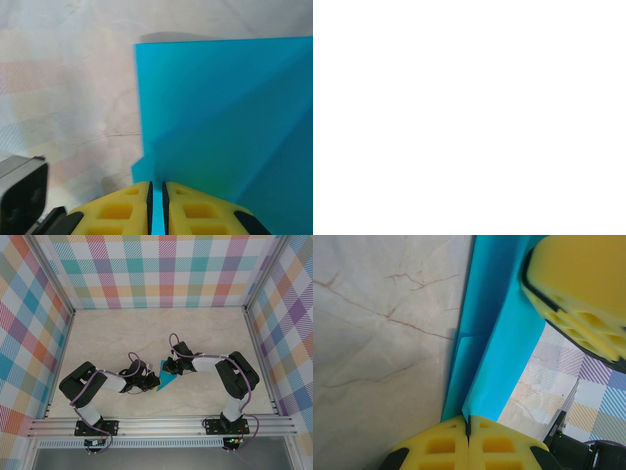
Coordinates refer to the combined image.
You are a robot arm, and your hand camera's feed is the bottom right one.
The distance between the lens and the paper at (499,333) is 9.3 centimetres.
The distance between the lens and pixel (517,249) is 7.2 centimetres.
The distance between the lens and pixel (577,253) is 5.9 centimetres.
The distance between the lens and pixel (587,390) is 61.2 centimetres.
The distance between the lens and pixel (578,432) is 64.8 centimetres.
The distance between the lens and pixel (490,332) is 8.7 centimetres.
